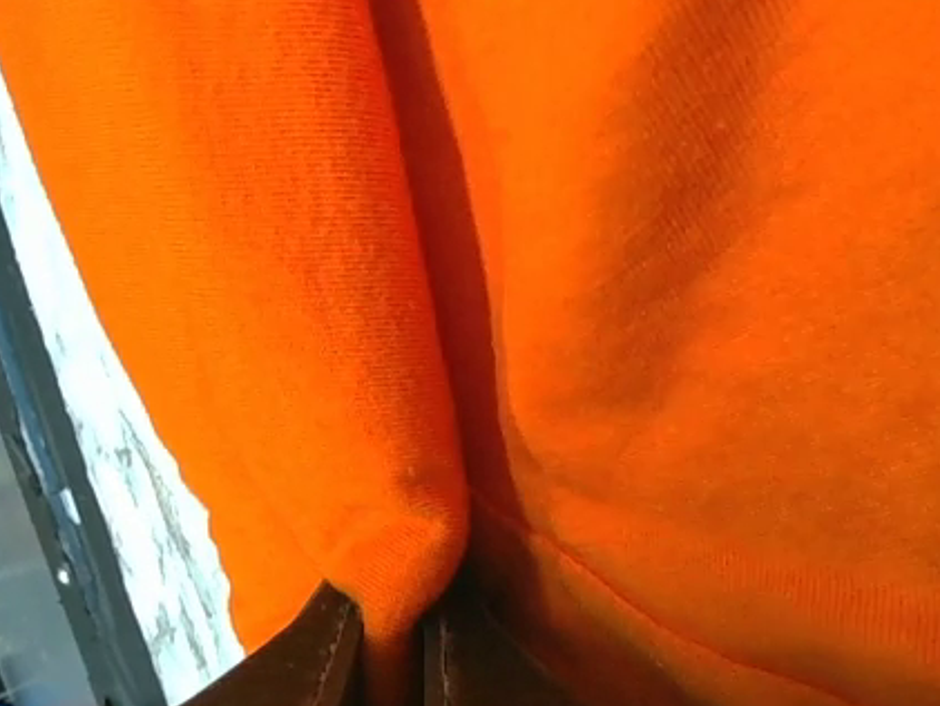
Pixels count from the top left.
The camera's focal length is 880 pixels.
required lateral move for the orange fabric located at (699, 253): Right.
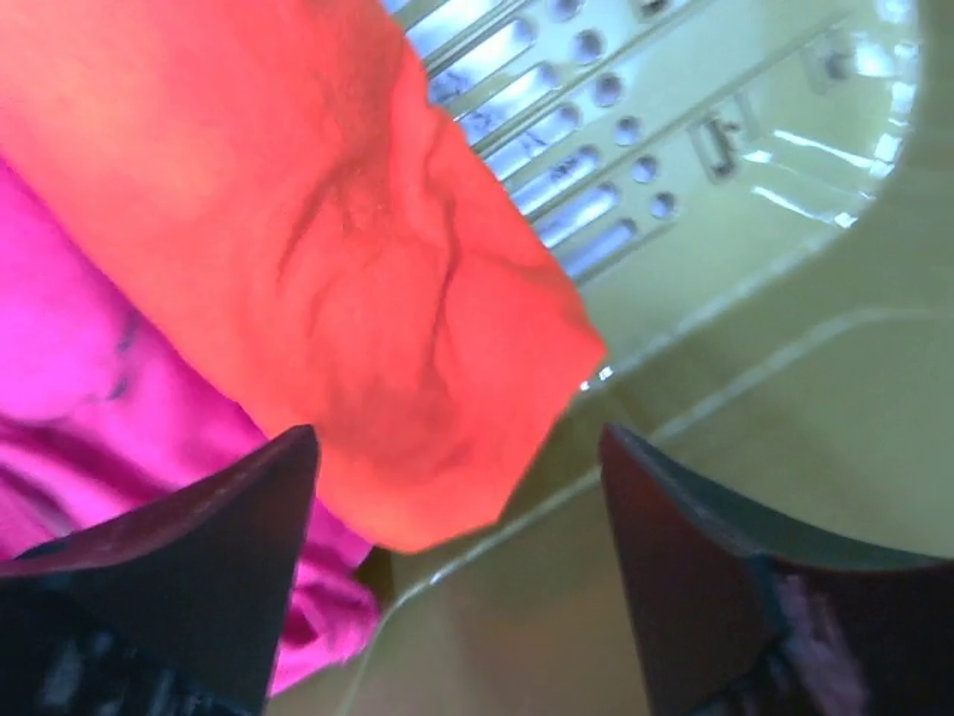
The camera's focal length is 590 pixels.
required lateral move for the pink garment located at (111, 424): Left.
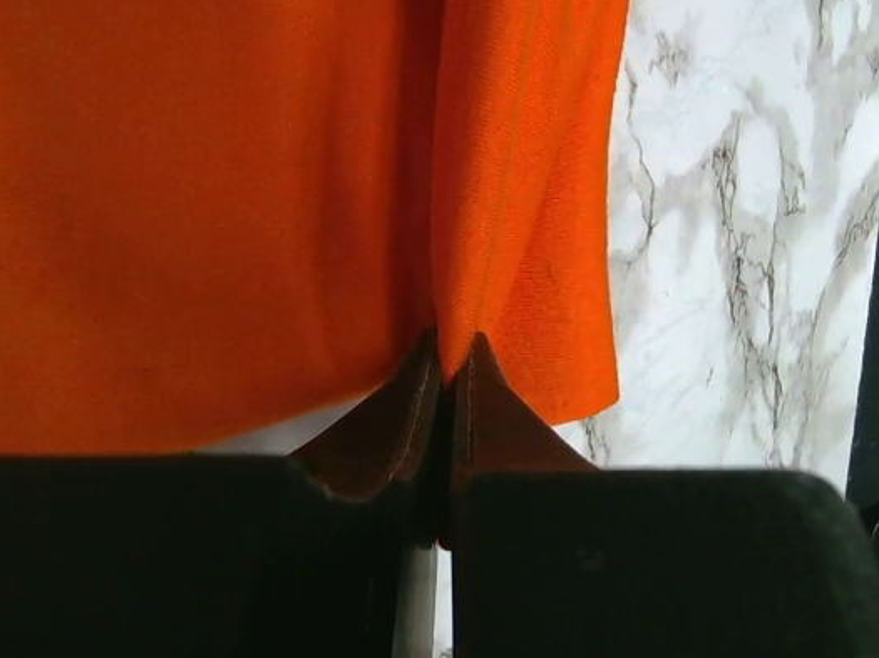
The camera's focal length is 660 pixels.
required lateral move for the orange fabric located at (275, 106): Left.
